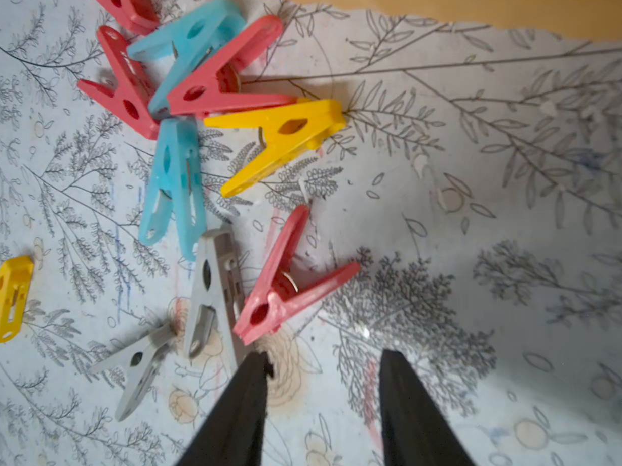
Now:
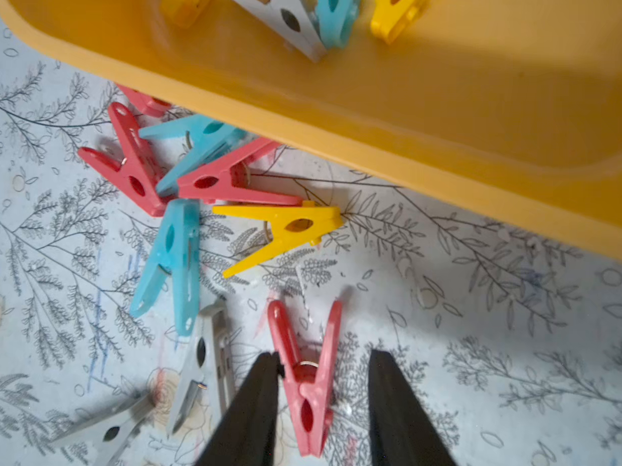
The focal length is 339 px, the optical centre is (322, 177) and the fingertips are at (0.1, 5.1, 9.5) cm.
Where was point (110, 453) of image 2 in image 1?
[138, 377]
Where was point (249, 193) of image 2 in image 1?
[239, 97]
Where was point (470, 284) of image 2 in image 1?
[504, 177]
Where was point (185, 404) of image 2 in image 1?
[199, 331]
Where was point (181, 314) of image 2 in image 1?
[185, 237]
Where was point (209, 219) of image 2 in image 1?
[207, 139]
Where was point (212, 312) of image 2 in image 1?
[215, 234]
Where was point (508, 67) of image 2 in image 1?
out of view
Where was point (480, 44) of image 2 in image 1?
out of view
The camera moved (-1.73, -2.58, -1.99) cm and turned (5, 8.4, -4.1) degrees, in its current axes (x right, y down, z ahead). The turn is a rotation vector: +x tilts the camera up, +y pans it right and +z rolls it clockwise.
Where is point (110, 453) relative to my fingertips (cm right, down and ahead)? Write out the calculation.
Same point in image 1: (138, 377)
Lens distortion: small
Without the rotation = (138, 377) rotated by (-5, -8.4, 4.1) degrees = (35, 425)
Parallax in x = 35 − 110 = -75 px
Pixels from centre = 35 − 322 = -287 px
Depth = (focal length × move right − pixels from centre × move ahead) ÷ parallax = (339 × (-1.73) − (-287) × (-1.99)) ÷ (-75) = (-586.47 − 571.13) ÷ (-75) = -1157.6 ÷ (-75) = 15.4 cm
Right of the camera ≈ -9.6 cm
Down from the camera ≈ 11.7 cm
Offset = (right, down, depth) − fingertips = (-9.6, 11.7, 15.4) − (0.1, 5.1, 9.5) = (-9.7, 6.6, 5.9) cm
Would closing now pinch that exact spot? no
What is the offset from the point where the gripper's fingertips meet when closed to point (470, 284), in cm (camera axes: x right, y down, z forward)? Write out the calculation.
Same point in image 1: (504, 177)
Lens distortion: small, but non-square pixels can throw off triangulation
Depth ≈ 13.1 cm
Right of the camera ≈ 5.7 cm
Down from the camera ≈ 3.9 cm
Offset = (right, down, depth) − fingertips = (5.7, 3.9, 13.1) − (0.1, 5.1, 9.5) = (5.6, -1.2, 3.6) cm
Would closing now pinch that exact spot? no
